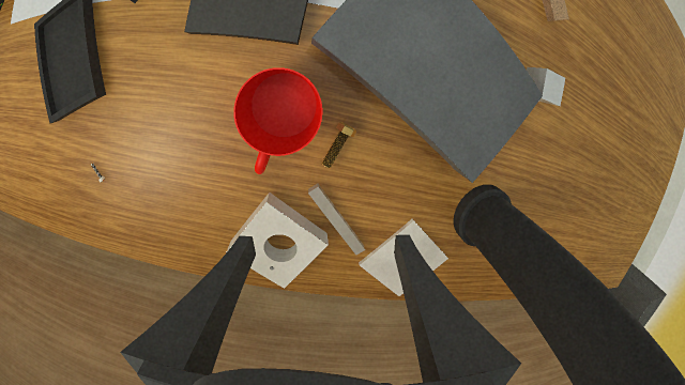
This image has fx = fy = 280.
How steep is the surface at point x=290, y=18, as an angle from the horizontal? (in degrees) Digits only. 0
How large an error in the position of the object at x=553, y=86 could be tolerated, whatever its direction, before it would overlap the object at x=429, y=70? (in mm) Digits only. 7
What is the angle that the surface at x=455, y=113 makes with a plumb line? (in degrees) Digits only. 90
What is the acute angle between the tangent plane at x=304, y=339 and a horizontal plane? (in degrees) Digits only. 90
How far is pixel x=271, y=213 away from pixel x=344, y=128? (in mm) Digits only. 121
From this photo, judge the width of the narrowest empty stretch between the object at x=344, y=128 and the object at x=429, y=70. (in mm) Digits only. 43
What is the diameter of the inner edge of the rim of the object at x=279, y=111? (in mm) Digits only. 75
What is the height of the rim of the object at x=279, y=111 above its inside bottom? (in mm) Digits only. 60
